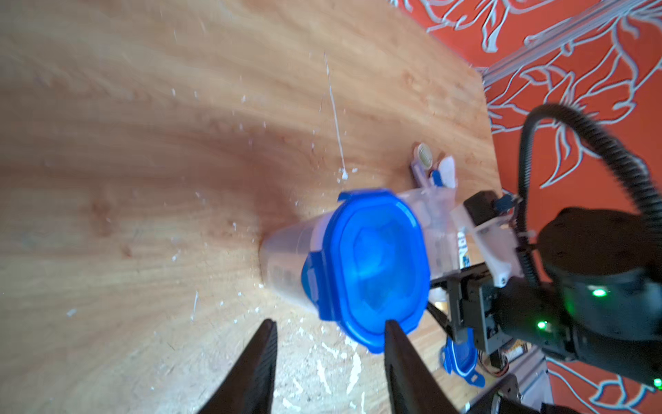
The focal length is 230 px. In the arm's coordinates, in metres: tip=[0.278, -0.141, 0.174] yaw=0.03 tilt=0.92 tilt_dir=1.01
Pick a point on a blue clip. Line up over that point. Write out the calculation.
Blue clip: at (310, 277)
Going straight down, the gripper lands at: (237, 294)
Error right in the picture ≈ 0.009 m
Error up in the picture ≈ 0.019 m
Picture right, in the arm's axes = (cos(yaw), sin(yaw)) = (cos(0.03), sin(0.03)) = (1.000, 0.030)
Picture up, in the arm's axes = (-sin(yaw), cos(yaw)) = (-0.030, 1.000)
Move = error right × picture right + error up × picture up = 0.009 × (1.000, 0.030) + 0.019 × (-0.030, 1.000) = (0.008, 0.019) m
Target = tip + move = (0.278, -0.141) + (0.008, 0.019) = (0.286, -0.122) m
Distance to move = √(0.008² + 0.019²) = 0.021 m
Lined up before moving (within 0.02 m)? 0.021 ≥ 0.02, so no
